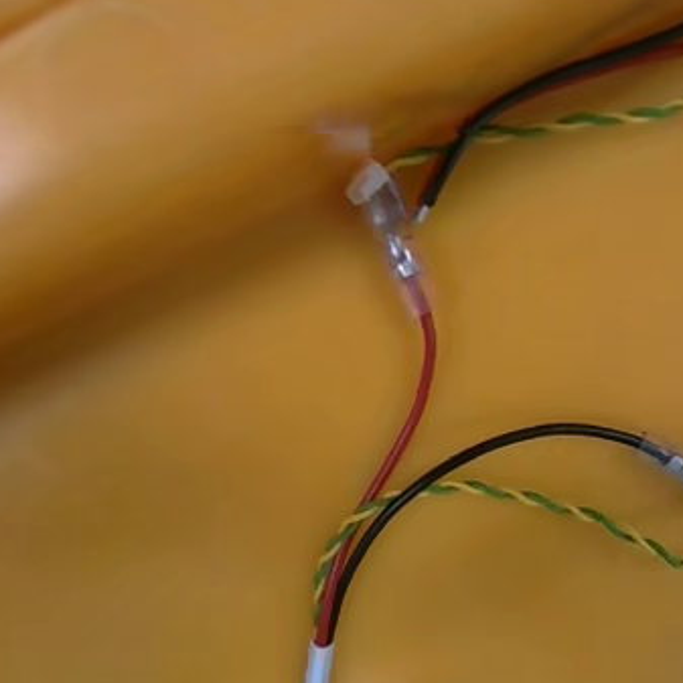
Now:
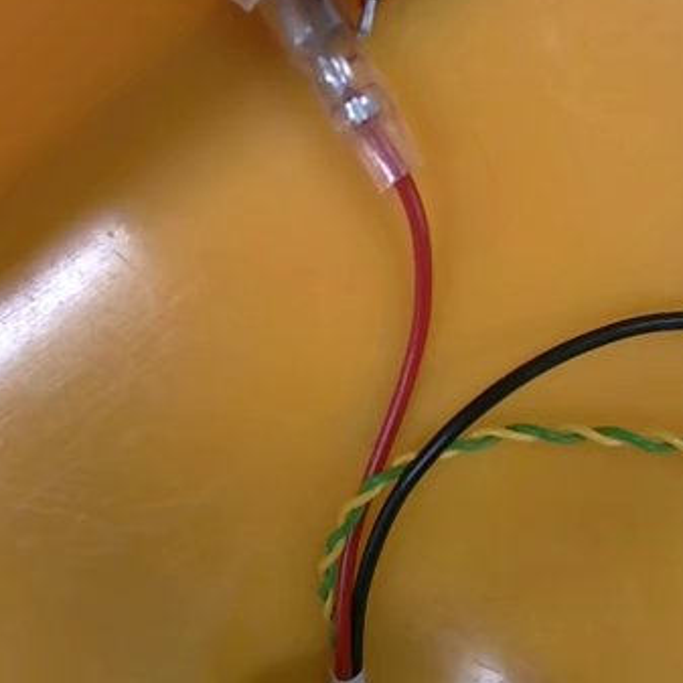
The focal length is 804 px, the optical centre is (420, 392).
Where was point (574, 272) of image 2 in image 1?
[523, 388]
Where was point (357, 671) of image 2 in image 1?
[329, 643]
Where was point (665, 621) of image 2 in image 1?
[550, 634]
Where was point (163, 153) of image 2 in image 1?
[274, 270]
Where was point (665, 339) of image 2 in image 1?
[574, 440]
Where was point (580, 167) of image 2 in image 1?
[536, 324]
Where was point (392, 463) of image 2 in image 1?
[382, 495]
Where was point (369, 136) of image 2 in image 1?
[409, 285]
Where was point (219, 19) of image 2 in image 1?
[329, 198]
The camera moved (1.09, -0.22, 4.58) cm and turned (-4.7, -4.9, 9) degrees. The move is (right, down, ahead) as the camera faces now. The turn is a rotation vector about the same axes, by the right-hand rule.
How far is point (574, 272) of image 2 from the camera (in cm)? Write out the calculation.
In image 1: (523, 388)
Lens distortion: small
Without the rotation = (523, 388) rotated by (4.7, 4.9, -9) degrees = (587, 300)
Disparity in y = 300 − 272 = 28 px
Pixels from centre = 300 − 392 = -92 px
Depth = (focal length × move down − pixels from centre × move ahead) ÷ disparity = (804 × (-0.22) − (-92) × 4.58) ÷ 28 = (-176.88 − (-421.36)) ÷ 28 = 244.48 ÷ 28 = 8.7 cm
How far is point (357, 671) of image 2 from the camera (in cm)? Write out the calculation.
In image 1: (329, 643)
Lens distortion: small
Without the rotation = (329, 643) rotated by (4.7, 4.9, -9) degrees = (433, 577)
Disparity in y = 577 − 671 = -94 px
Pixels from centre = 577 − 392 = 185 px
Depth = (focal length × move down − pixels from centre × move ahead) ÷ disparity = (804 × (-0.22) − 185 × 4.58) ÷ (-94) = (-176.88 − 847.3) ÷ (-94) = -1024.18 ÷ (-94) = 10.9 cm
